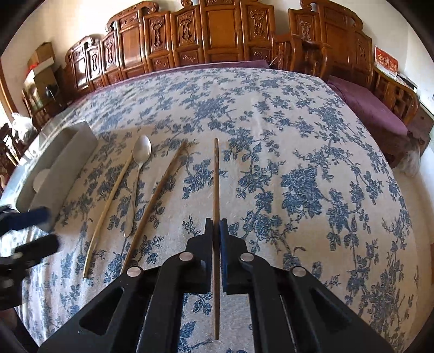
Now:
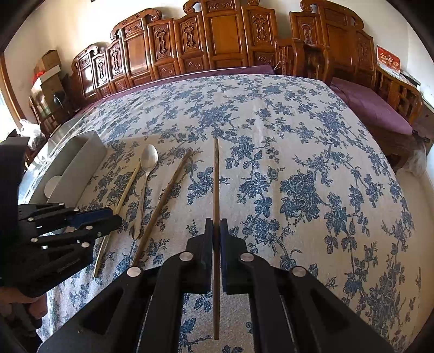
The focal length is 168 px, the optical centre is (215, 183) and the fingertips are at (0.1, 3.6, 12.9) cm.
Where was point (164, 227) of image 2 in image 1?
[158, 223]
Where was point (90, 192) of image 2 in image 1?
[80, 186]
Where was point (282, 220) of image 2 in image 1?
[284, 216]
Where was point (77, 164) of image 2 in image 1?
[66, 157]
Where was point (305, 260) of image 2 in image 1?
[309, 258]
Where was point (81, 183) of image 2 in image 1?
[70, 176]
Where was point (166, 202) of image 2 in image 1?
[159, 196]
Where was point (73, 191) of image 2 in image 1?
[63, 184]
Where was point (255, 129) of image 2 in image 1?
[254, 121]
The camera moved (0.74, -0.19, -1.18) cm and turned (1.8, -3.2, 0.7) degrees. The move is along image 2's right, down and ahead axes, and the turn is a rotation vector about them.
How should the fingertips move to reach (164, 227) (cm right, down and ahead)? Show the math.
Same point in image 1: (158, 223)
Lens distortion: small
Without the rotation = (158, 223) rotated by (-1.8, 3.2, -0.7) degrees = (168, 229)
Disparity in x = 168 − 164 = 4 px, too small to triangulate
Depth by eye ≈ 17.0 cm
Right of the camera ≈ -5.5 cm
Down from the camera ≈ 4.8 cm
Offset = (right, down, depth) − fingertips = (-5.5, 4.8, 17.0) − (0.1, 3.6, 12.9) = (-5.6, 1.2, 4.1) cm
Between the fingers? no
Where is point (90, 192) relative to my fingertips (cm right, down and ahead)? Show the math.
Same point in image 1: (80, 186)
Lens distortion: too large to triangulate
Depth by eye ≈ 22.3 cm
Right of the camera ≈ -21.0 cm
Down from the camera ≈ 1.6 cm
Offset = (right, down, depth) − fingertips = (-21.0, 1.6, 22.3) − (0.1, 3.6, 12.9) = (-21.1, -2.0, 9.4) cm
Between the fingers? no
